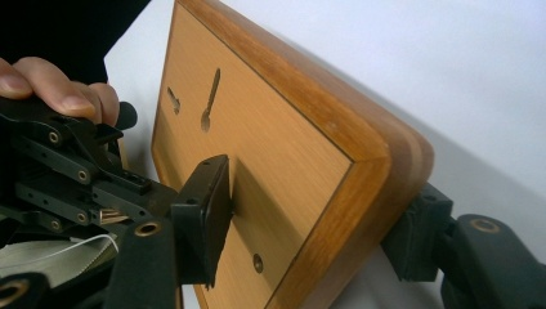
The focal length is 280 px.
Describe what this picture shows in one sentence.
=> A black gripper with a hand beside it holds a brown wooden board with slots cut in its face, against a pale surface.
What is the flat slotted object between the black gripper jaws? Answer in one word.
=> Board
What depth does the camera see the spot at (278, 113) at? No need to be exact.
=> 9 centimeters.
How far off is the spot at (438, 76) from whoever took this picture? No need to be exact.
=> Somewhere near 14 centimeters.
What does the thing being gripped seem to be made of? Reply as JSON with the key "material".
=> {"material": "wood"}
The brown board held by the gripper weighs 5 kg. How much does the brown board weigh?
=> 5 kg
